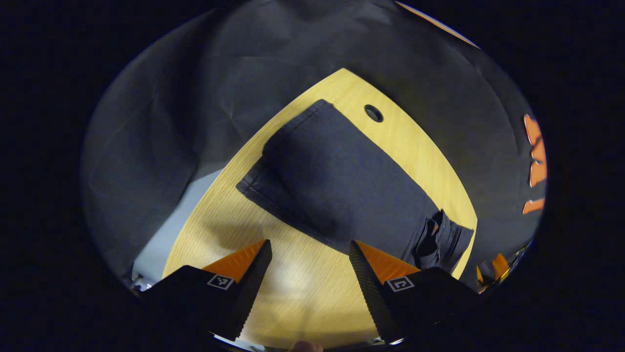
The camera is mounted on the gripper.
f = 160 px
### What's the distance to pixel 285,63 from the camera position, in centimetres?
37.8 centimetres.

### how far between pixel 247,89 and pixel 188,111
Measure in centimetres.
26.8 centimetres.

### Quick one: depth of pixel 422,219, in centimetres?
28.5 centimetres.

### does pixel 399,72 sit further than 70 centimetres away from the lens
No.

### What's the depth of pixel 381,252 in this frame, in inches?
4.4 inches.

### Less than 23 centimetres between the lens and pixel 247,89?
No.

